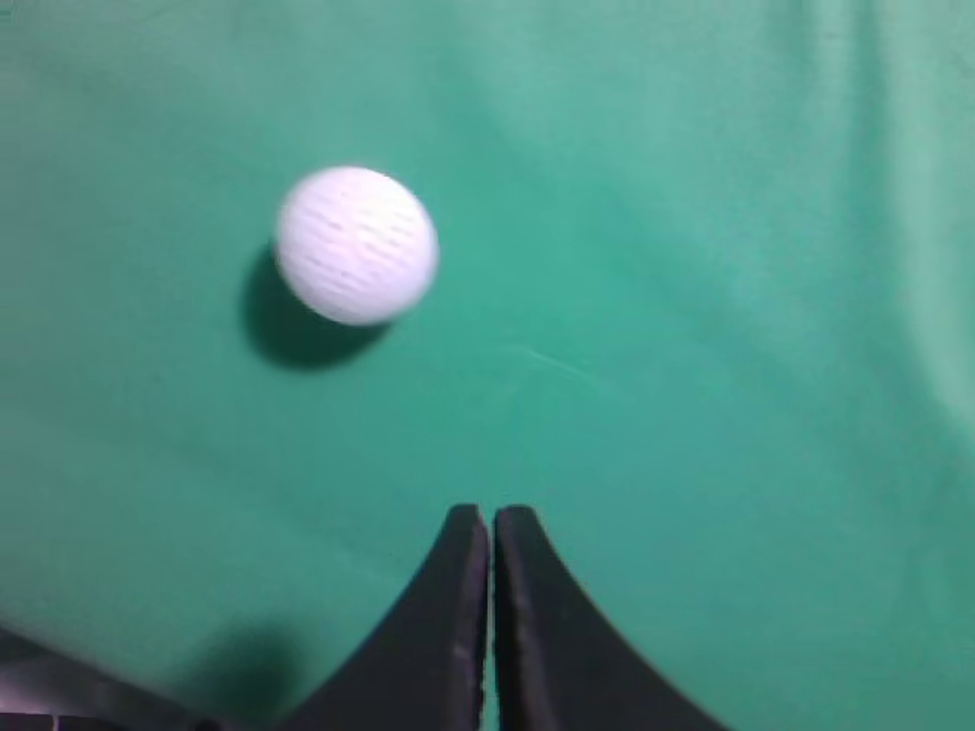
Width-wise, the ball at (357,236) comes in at 3.9 cm.
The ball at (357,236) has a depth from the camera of 17.2 cm.
